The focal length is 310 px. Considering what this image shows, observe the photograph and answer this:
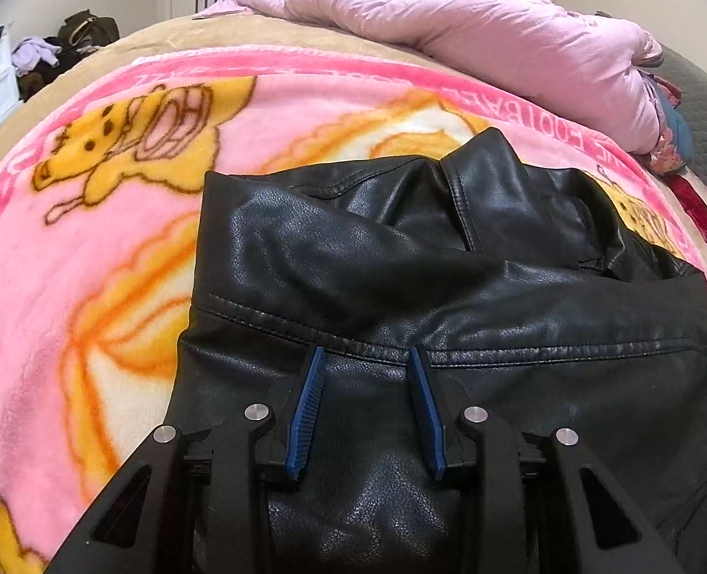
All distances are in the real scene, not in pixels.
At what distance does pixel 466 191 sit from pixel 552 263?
0.067 m

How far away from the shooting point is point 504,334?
0.351 ft

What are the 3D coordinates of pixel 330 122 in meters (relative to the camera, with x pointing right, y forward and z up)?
(-0.020, 0.232, 0.137)

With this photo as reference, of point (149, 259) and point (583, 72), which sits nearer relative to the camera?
point (149, 259)

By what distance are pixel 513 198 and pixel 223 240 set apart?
16.4 cm

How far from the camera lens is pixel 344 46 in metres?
0.496

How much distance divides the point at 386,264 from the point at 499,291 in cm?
4.9

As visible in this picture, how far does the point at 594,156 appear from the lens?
34.5 centimetres

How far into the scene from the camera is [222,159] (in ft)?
0.641

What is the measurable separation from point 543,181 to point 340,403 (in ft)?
0.835

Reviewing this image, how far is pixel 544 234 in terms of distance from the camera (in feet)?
0.531

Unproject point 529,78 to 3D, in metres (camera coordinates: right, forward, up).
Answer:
(0.363, 0.460, 0.435)

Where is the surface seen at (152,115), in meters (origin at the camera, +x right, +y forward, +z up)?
(-0.180, 0.201, 0.149)

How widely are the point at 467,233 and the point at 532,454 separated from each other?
0.399 ft

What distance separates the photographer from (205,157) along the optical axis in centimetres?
19.4

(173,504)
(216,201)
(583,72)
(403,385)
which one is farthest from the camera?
(583,72)

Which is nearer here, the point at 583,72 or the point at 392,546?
the point at 392,546

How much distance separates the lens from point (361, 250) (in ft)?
0.370

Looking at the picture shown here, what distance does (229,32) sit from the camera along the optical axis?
52.9cm

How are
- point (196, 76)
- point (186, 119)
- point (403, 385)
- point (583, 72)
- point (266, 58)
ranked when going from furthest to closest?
point (583, 72) > point (266, 58) > point (196, 76) > point (186, 119) > point (403, 385)

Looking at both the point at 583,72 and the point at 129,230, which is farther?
the point at 583,72

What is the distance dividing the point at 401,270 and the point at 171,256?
119 millimetres

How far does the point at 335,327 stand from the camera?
11.1cm
